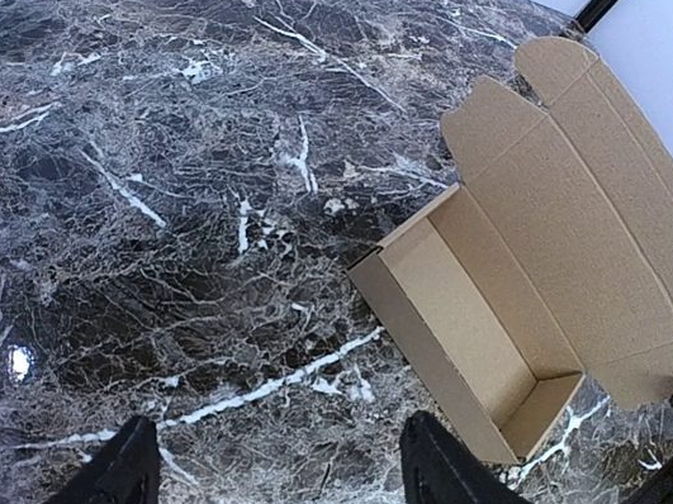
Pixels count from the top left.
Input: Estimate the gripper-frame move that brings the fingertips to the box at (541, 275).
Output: Right: 179 millimetres, down: 60 millimetres, forward: 155 millimetres
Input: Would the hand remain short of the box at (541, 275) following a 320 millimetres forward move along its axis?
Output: No
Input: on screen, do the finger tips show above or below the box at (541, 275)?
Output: Below
